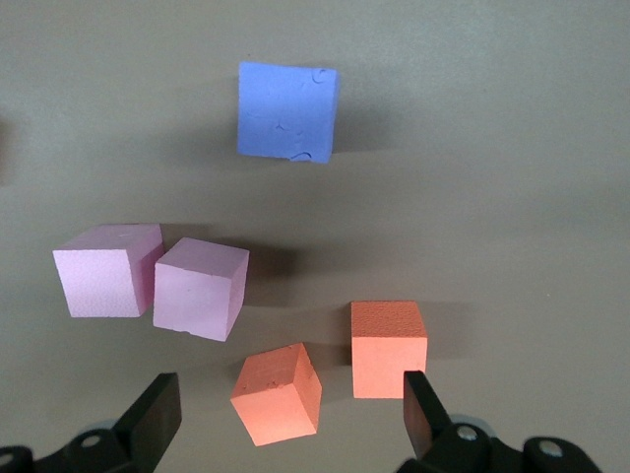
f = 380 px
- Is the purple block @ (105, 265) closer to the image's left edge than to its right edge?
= yes
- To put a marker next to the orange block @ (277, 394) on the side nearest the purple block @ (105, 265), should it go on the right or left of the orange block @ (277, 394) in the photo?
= left
